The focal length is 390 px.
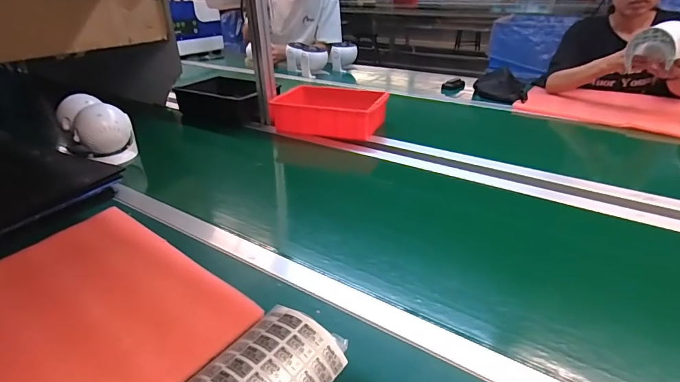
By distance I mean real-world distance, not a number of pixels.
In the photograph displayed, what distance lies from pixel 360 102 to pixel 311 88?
0.535 ft

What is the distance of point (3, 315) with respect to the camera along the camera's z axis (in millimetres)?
476

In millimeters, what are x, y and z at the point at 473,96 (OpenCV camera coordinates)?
(477, -337, 1395)

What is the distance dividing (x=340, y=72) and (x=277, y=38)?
1.548ft

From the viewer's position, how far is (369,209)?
3.816 ft

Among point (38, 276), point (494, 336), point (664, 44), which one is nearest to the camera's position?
point (494, 336)

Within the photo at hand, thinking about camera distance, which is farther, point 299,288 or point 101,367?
point 299,288

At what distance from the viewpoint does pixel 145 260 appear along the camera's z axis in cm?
58.4

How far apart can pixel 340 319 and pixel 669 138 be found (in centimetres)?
104.7

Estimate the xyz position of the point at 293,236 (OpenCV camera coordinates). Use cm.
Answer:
(-15.3, 15.1, 129.3)

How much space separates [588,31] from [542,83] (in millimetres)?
201

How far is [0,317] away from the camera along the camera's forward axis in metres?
0.473

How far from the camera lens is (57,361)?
0.423 m

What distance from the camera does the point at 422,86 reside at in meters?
1.485

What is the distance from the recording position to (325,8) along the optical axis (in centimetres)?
192.2

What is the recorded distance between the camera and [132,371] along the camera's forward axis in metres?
0.423

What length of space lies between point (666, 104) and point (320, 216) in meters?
1.129

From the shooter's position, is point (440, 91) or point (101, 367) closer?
point (101, 367)

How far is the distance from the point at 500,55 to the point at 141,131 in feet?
6.264

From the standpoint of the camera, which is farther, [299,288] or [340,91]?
[340,91]

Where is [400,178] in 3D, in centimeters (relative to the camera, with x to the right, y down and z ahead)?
(16.7, -3.3, 108.3)

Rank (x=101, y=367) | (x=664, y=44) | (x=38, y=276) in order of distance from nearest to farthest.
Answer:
(x=101, y=367) < (x=38, y=276) < (x=664, y=44)

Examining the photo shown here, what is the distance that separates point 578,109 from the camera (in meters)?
1.194
